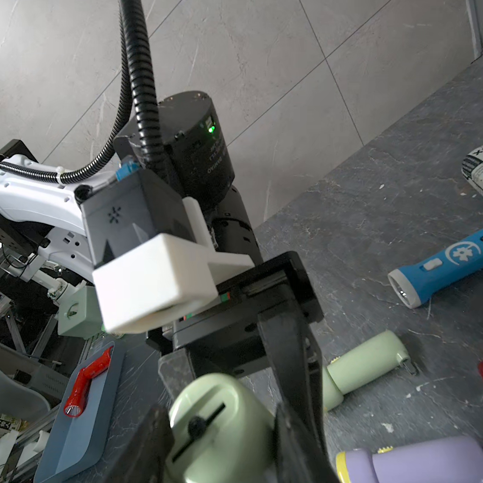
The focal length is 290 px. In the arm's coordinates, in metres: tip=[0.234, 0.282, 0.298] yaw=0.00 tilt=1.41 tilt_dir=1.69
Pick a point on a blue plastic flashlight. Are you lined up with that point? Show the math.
Blue plastic flashlight: pixel (478, 251)
Where the gripper would land if lowered straight down: (226, 417)
Error right in the picture ≈ 0.172 m
Error up in the picture ≈ 0.214 m
Picture right, in the arm's axes = (cos(yaw), sin(yaw)) = (cos(0.00), sin(0.00)) = (1.000, 0.000)
Picture up, in the arm's axes = (-sin(yaw), cos(yaw)) = (0.000, 1.000)
Move = error right × picture right + error up × picture up = 0.172 × (1.000, 0.000) + 0.214 × (0.000, 1.000) = (0.172, 0.214) m
New position = tip + move = (0.234, 0.282) + (0.172, 0.214) = (0.406, 0.496) m
Length of the move = √(0.172² + 0.214²) = 0.275 m
Lined up (within 0.02 m)? 0.275 ≥ 0.02, so no
